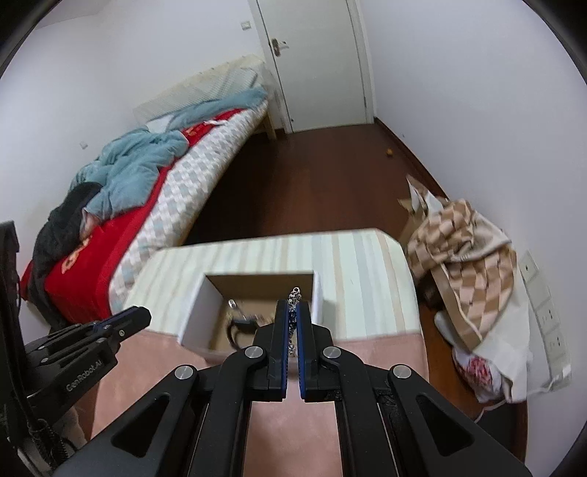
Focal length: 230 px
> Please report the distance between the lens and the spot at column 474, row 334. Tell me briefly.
Close to 0.43 m.
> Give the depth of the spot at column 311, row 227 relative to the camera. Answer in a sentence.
It's roughly 1.12 m from the lens.
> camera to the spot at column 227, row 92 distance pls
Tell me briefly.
Estimated at 1.66 m.
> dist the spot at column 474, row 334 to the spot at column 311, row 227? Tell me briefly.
Just about 0.86 m.
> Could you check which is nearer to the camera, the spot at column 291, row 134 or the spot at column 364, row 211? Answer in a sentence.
It looks like the spot at column 364, row 211 is nearer.
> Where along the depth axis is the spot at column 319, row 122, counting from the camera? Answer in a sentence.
It's about 2.05 m away.
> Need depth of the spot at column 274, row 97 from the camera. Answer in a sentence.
The depth is 1.83 m.
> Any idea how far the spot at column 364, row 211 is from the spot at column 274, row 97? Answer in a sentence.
It comes to 1.55 m.
